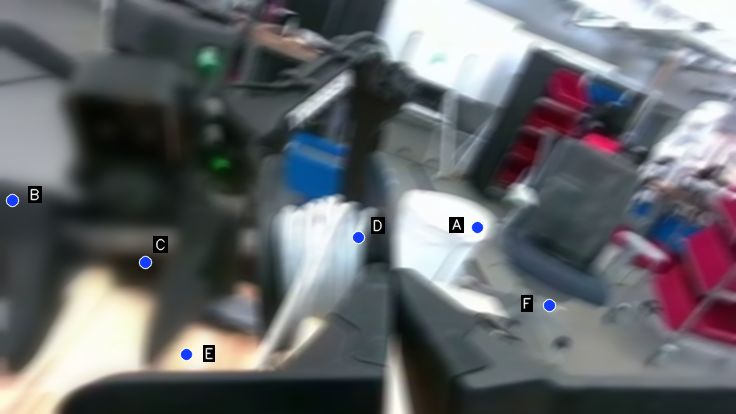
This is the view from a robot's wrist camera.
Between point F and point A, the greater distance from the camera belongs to point F.
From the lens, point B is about 6.8 in away.
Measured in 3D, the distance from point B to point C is 2.7 in.
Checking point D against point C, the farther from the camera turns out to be point C.
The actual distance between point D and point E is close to 19.3 in.
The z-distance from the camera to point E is 20.3 in.
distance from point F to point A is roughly 47.4 in
